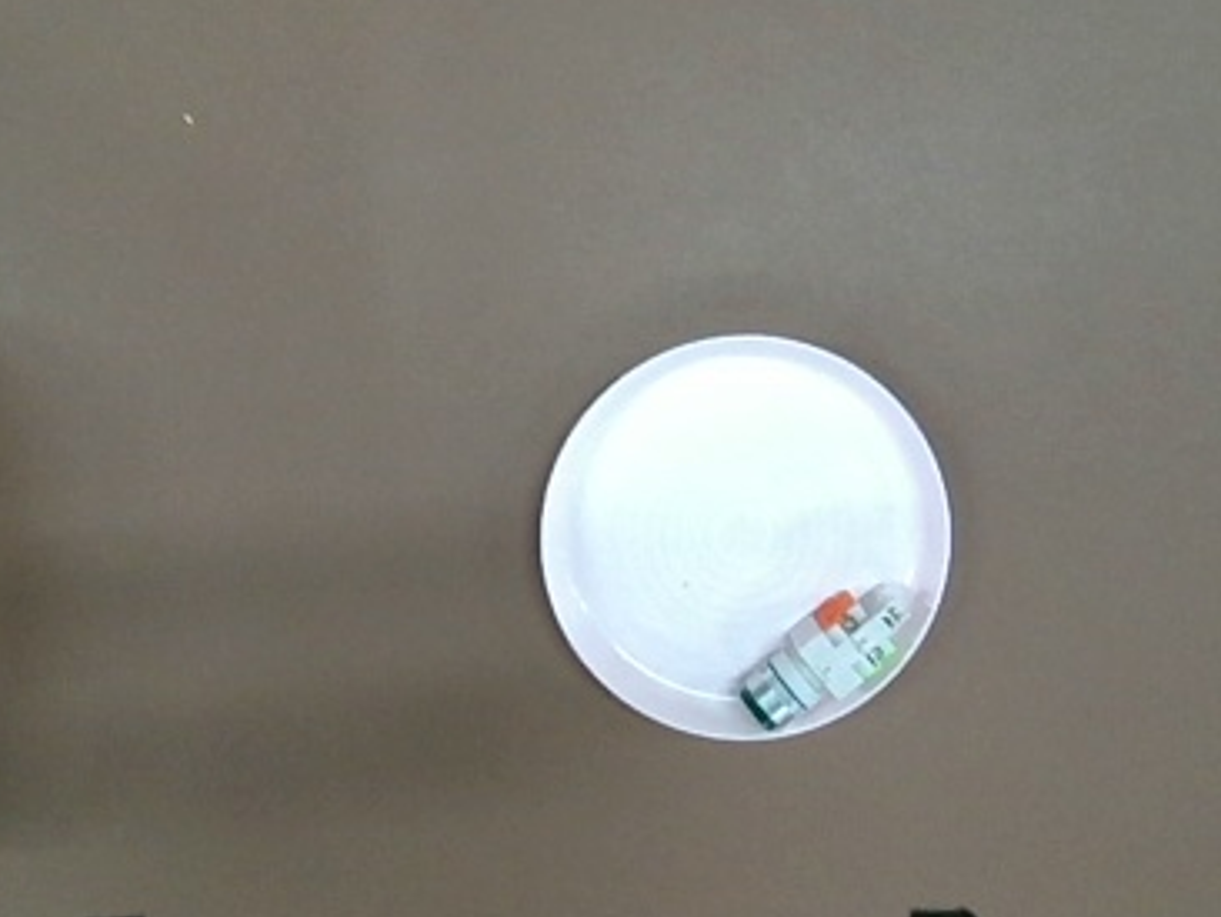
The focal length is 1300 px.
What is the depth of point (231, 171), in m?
0.586
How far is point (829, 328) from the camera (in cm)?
58.7
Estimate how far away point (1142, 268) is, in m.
0.580
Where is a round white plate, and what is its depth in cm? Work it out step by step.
Pixel: (745, 478)
Edge pixels: (542, 538), (949, 538)
Span in pixels = 949 − 542 = 407 px
True span ≈ 18.3 cm
Distance from the camera = focal length × true span ÷ span in pixels = 1300 × 18.3 ÷ 407 = 58.5 cm
